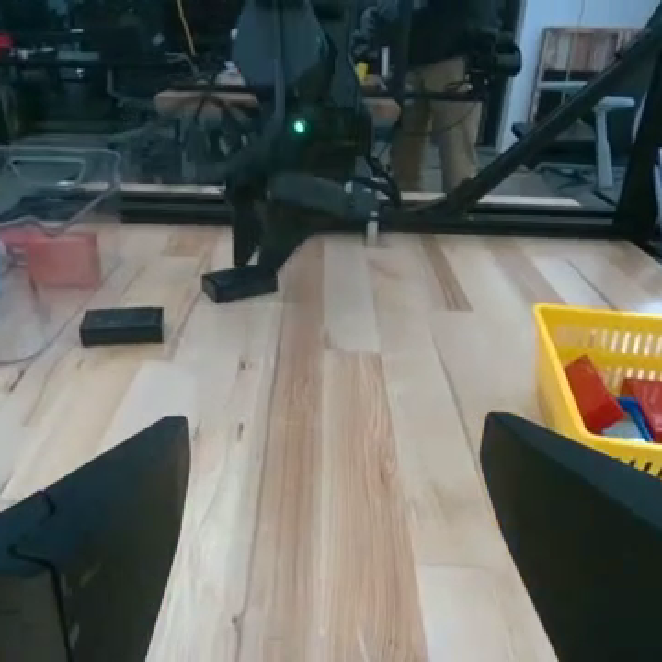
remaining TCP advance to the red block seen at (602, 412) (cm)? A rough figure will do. Something like 21 cm.
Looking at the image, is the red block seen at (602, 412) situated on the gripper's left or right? Right!
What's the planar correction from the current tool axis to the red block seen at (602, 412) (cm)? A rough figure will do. Move 17 cm right and 10 cm down.
